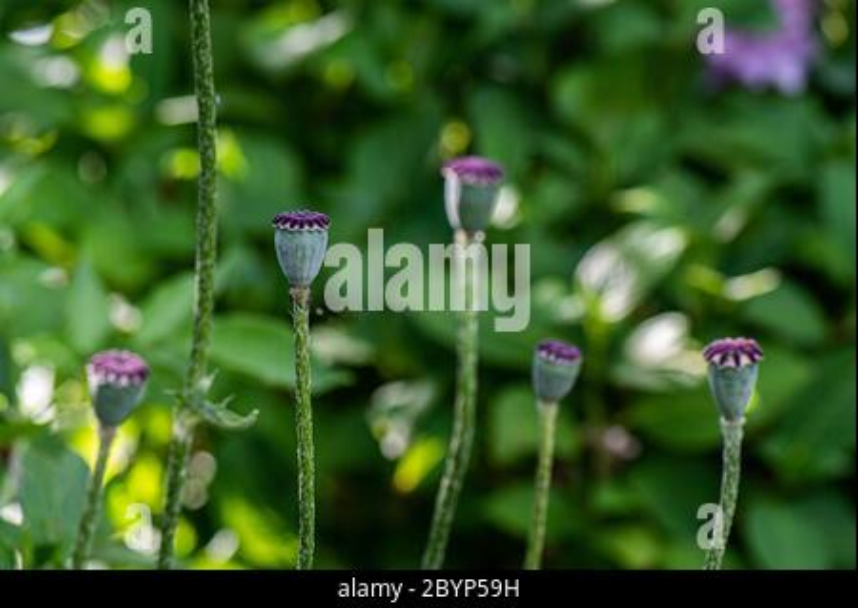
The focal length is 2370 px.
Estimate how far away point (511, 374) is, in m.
1.172
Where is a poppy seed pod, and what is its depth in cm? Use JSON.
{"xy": [733, 374], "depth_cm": 72.9}
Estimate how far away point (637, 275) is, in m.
1.125
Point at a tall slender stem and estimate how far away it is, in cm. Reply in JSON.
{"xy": [462, 418], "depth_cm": 80.1}
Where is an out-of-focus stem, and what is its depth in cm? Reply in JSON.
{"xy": [542, 486], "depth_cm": 80.2}
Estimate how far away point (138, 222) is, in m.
1.198
